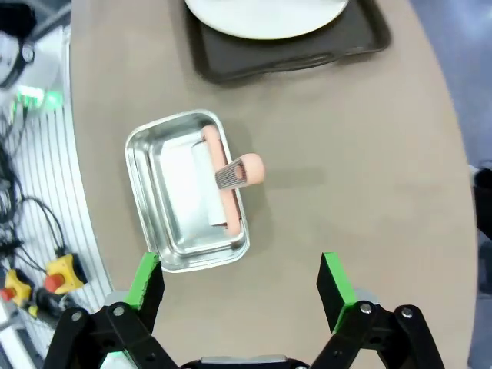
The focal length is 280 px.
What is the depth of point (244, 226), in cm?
31.8
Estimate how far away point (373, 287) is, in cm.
35.7
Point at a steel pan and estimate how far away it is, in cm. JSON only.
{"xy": [165, 223], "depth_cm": 37.1}
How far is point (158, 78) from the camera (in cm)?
37.5
